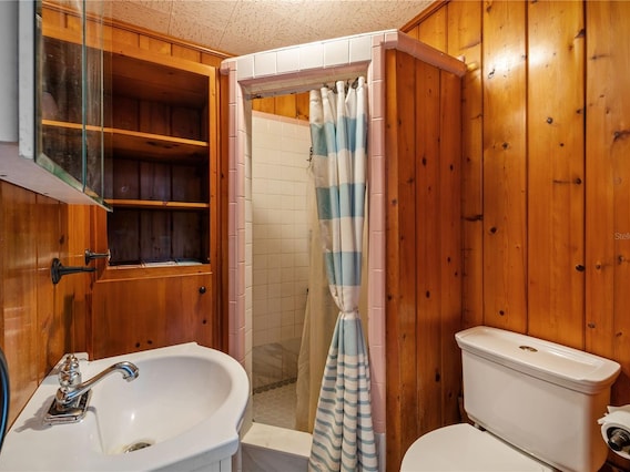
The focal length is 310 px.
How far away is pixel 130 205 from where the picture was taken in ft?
4.44

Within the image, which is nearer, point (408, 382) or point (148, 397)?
point (148, 397)

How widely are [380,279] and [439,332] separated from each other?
1.40 feet

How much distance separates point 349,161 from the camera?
4.38 ft

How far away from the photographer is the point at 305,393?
5.64 feet

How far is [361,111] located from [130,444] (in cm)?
138

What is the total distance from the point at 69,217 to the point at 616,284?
1.85m

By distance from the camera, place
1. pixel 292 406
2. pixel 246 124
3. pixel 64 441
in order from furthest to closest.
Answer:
pixel 292 406 → pixel 246 124 → pixel 64 441

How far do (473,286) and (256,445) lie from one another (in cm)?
124

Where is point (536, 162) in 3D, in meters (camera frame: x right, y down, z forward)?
(0.87, -0.29, 1.28)

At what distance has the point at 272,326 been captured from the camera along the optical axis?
7.06 feet

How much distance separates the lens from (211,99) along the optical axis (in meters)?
1.44

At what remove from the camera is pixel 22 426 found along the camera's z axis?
2.00ft

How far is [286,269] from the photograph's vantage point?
7.31 ft

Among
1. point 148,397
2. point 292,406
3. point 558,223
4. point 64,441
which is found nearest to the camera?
point 64,441

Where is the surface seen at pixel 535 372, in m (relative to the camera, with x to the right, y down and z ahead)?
(0.73, 0.46, 1.07)

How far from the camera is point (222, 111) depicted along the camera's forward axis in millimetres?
1472

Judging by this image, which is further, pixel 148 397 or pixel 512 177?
pixel 512 177

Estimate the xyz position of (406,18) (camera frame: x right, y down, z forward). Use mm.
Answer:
(478, -1149, 1661)

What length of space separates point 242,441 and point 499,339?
120cm

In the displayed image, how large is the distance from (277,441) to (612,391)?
1288mm

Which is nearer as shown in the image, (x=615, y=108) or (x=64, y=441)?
(x=64, y=441)

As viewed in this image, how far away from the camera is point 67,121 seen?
1.71 feet
